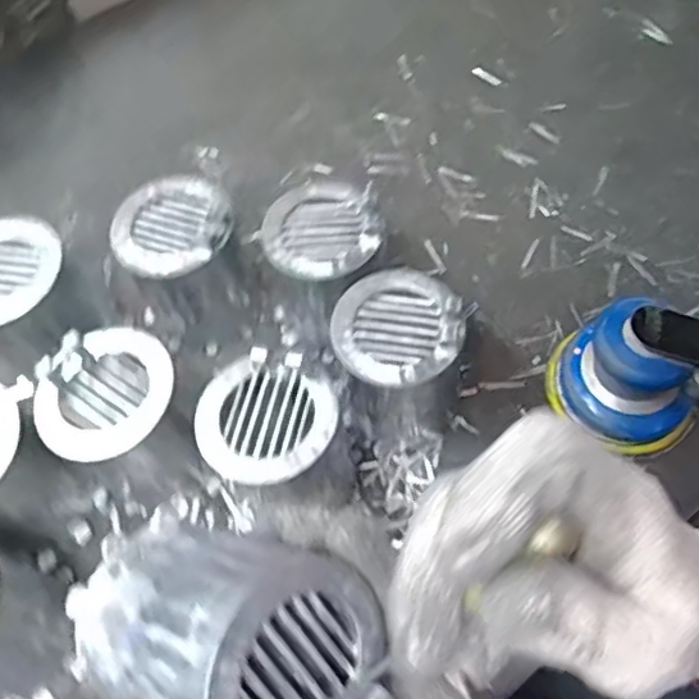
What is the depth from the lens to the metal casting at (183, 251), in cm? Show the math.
Edges: (188, 175), (188, 325)
Physical span across the line of sight ≈ 12.0 cm
Span in the image = 325 - 175 = 150 px
Focal length ≈ 720 px
Distance = focal length · physical span / span in the image = 720 · 12.0 / 150 = 57.6 cm
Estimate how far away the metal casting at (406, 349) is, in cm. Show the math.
Edges: (402, 268), (402, 422)
Physical span across the line of sight ≈ 11.1 cm
Span in the image = 422 - 268 = 154 px
Distance = focal length · physical span / span in the image = 720 · 11.1 / 154 = 51.9 cm
